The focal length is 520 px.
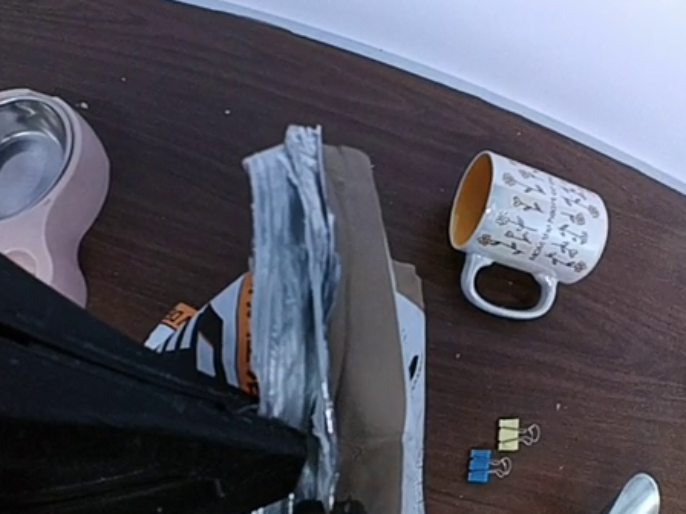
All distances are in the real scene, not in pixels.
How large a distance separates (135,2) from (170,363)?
0.551m

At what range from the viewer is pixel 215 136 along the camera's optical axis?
44.9 centimetres

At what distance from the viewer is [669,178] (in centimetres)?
59.4

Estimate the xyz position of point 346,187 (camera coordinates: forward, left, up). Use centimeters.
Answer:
(11.2, -0.1, 1.5)

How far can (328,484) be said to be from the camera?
0.088 meters

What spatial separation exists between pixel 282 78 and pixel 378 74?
10.6 cm

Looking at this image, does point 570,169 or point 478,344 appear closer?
point 478,344

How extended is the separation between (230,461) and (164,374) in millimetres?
17

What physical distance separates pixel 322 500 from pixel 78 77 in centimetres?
48.8

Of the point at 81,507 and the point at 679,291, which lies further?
the point at 679,291

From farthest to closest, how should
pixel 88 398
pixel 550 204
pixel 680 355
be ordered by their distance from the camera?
pixel 680 355 > pixel 550 204 > pixel 88 398

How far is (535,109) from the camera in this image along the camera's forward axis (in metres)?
0.576

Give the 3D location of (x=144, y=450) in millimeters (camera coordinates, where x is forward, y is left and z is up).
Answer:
(66, 28, -27)

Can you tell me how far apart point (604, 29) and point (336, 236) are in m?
0.507

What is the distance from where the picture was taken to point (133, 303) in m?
0.371

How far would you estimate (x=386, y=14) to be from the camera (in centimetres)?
51.7

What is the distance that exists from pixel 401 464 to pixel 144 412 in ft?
0.179

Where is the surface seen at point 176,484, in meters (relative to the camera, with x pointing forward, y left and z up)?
(0.081, 0.029, -0.040)

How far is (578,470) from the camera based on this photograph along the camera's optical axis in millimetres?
397

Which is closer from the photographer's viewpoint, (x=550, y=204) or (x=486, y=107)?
(x=550, y=204)

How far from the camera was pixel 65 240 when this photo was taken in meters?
0.353

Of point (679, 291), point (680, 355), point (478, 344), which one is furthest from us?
point (679, 291)

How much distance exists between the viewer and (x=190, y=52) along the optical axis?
0.484 metres
